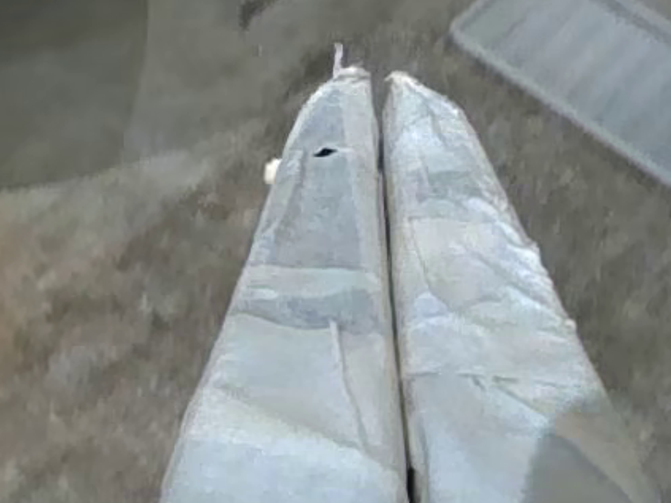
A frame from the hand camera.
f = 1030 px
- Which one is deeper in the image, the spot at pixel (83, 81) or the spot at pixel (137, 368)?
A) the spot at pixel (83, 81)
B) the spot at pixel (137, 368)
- A
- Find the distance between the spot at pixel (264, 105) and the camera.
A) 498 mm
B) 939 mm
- B
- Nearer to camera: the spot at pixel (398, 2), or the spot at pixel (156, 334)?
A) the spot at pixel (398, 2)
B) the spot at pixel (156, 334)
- B
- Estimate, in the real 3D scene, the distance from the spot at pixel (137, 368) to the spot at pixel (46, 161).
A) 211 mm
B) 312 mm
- A
